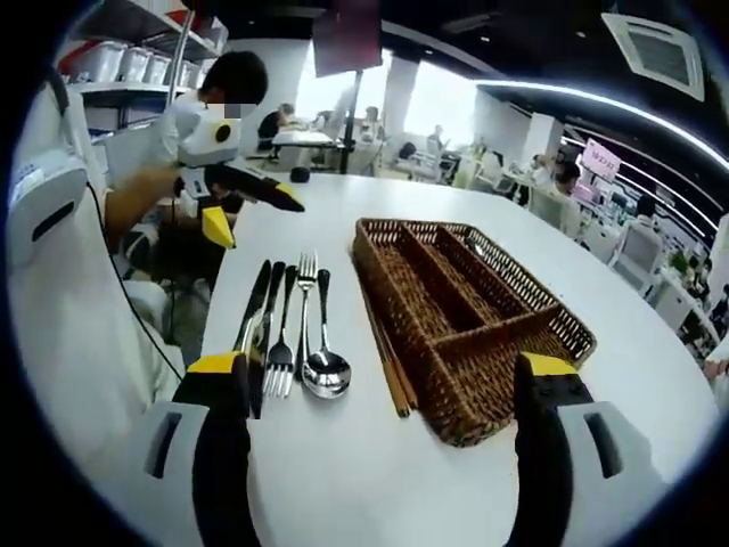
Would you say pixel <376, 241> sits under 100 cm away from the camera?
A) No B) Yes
B)
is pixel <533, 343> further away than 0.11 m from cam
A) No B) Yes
B)
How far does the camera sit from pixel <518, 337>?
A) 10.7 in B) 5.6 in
A)
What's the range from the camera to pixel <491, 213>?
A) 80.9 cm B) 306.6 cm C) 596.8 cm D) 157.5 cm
A)
